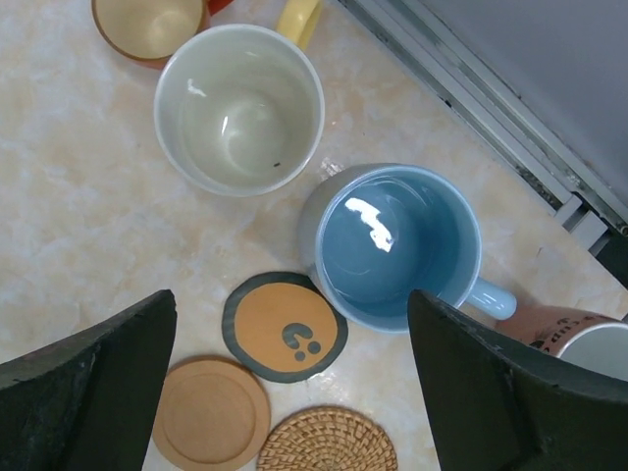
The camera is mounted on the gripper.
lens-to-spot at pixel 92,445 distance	0.085 meters.
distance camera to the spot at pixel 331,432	0.316 meters.
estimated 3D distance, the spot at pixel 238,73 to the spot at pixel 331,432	0.258 meters.
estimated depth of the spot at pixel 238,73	0.242 meters.
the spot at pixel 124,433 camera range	0.101 meters.
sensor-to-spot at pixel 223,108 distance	0.287 meters.
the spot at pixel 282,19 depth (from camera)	0.209 meters.
